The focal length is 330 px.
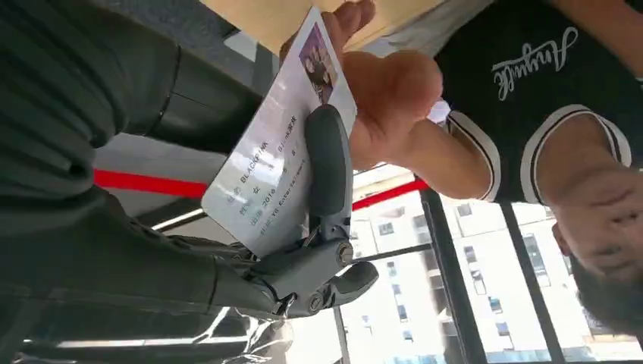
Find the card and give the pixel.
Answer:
(283,155)

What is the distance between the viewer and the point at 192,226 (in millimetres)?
3160
